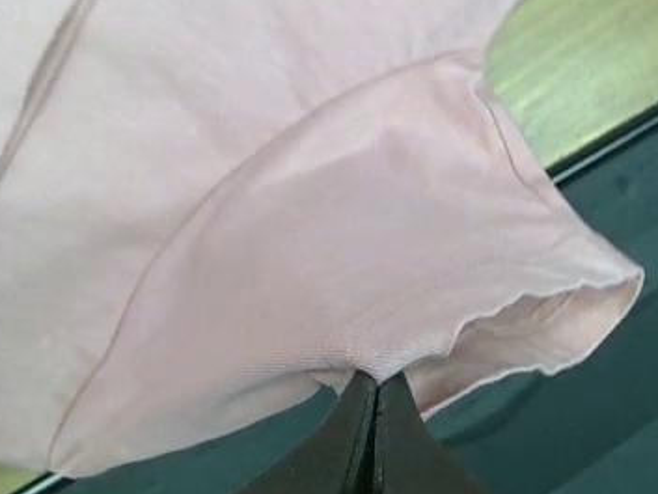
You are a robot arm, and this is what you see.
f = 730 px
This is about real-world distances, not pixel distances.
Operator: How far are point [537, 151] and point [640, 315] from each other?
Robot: 4 inches.
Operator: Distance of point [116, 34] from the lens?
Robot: 10 inches.
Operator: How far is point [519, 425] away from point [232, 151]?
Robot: 7 inches.
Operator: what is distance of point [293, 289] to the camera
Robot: 10 inches.
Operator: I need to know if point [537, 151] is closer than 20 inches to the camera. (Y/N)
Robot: Y.
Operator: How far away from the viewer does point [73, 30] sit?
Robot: 10 inches.
